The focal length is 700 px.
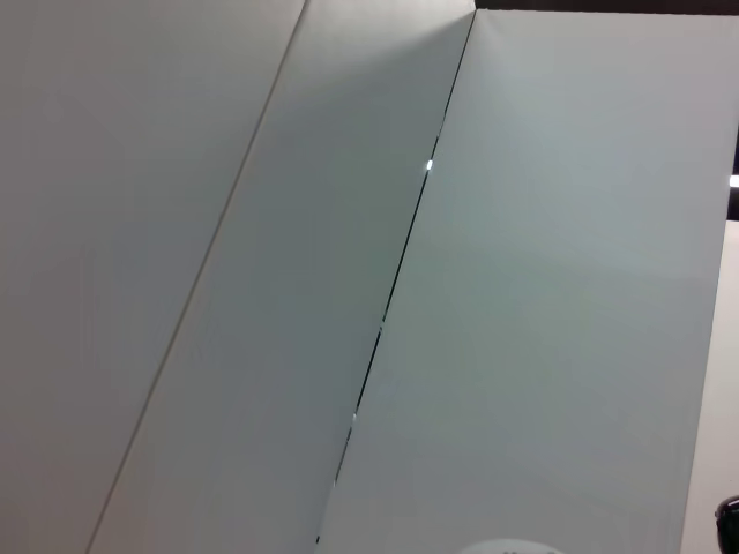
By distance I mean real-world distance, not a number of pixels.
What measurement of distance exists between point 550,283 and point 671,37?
0.398 metres

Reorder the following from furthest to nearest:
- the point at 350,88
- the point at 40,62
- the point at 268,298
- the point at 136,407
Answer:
the point at 350,88 → the point at 268,298 → the point at 136,407 → the point at 40,62

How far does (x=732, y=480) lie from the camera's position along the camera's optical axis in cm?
248.7

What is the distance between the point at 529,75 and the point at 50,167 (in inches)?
30.24

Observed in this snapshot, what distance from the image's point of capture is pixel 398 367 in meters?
0.917

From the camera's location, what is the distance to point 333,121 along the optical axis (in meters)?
0.748

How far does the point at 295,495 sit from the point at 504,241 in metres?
0.422

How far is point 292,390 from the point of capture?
0.754 metres

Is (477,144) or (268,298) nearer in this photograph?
(268,298)

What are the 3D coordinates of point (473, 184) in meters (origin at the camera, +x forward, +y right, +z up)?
(0.986, 0.158, 0.134)

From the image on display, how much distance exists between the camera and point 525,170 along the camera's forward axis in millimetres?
971

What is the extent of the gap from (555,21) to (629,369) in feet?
1.757

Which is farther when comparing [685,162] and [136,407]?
[685,162]

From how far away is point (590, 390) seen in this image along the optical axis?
2.743 ft

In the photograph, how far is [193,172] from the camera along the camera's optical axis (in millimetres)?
559

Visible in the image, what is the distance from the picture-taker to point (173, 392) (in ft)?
1.885

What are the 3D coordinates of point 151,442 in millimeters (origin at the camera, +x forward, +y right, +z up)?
(559, -166, -129)

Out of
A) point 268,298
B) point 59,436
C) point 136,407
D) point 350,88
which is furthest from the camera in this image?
point 350,88

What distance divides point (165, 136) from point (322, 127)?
0.236m

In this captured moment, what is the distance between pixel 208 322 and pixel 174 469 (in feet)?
0.409

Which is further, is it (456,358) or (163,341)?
(456,358)

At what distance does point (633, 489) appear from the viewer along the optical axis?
30.88 inches

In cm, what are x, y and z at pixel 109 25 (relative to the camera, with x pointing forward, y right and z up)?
(46.3, -16.5, 16.6)
